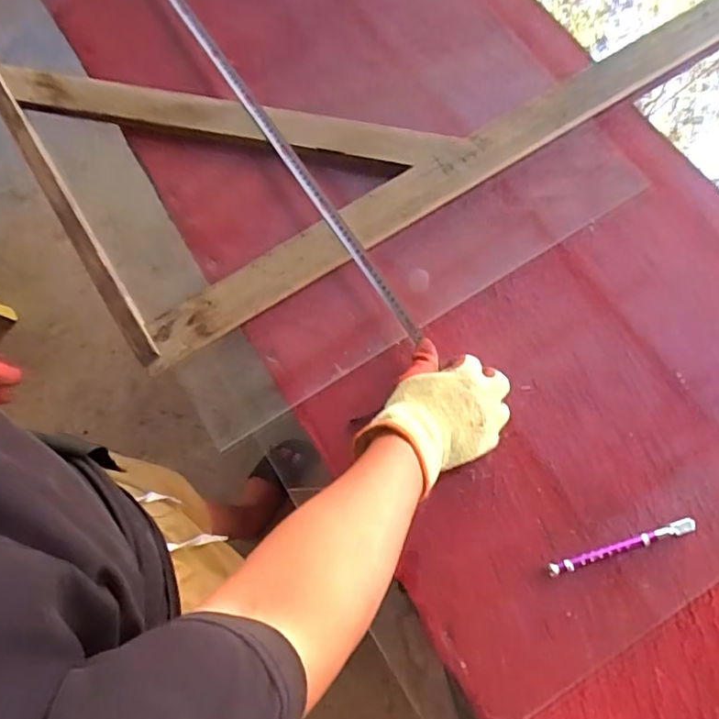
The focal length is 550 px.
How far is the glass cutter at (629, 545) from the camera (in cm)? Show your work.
Opposite edges: (546, 573), (696, 523)
Physical span across the view: about 17.4 cm
Span in pixels = sqrt((696 - 546)^2 + (573 - 523)^2) = 158 px
Depth = focal length * physical span / span in pixels = 550 * 17.4 / 158 = 60.6 cm
